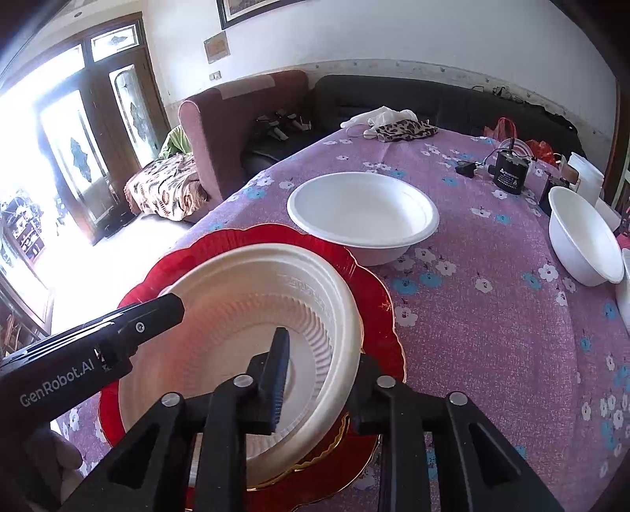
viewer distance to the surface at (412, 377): 140 mm.
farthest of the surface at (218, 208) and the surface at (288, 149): The surface at (288, 149).
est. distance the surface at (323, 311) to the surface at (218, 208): 247 mm.
